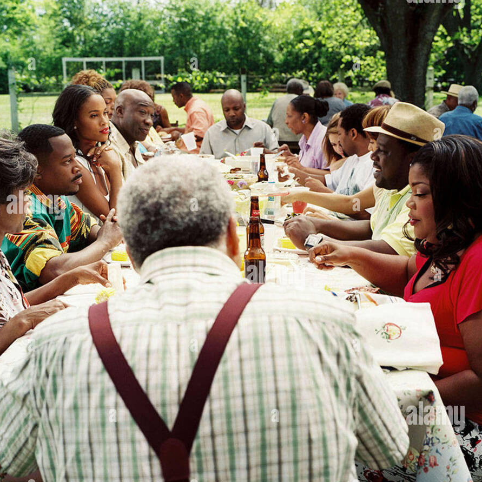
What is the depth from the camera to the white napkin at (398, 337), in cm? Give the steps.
Edges: (359, 330), (436, 330)
True span across the line of sight ~ 23.1 cm
Span in the image = 436 - 359 = 77 px
Focal length ~ 650 px
Distance from the camera = focal length * true span / span in the image = 650 * 23.1 / 77 = 195.0 cm
